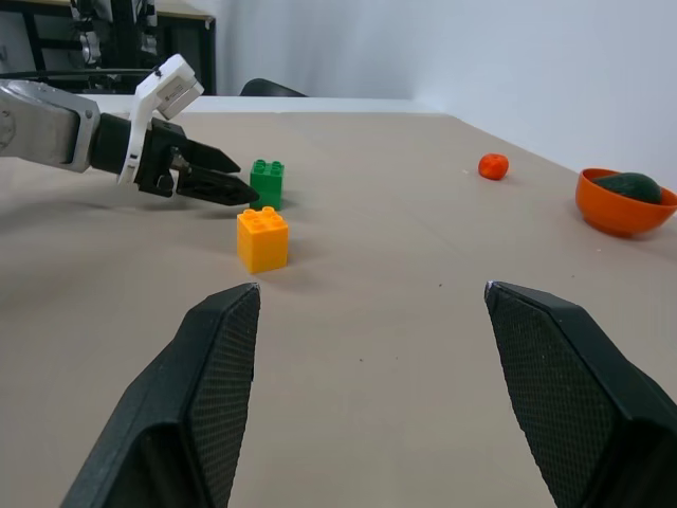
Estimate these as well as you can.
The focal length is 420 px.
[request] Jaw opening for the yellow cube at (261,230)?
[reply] Approximately 41 mm
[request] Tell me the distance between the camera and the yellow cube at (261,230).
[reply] Approximately 310 mm
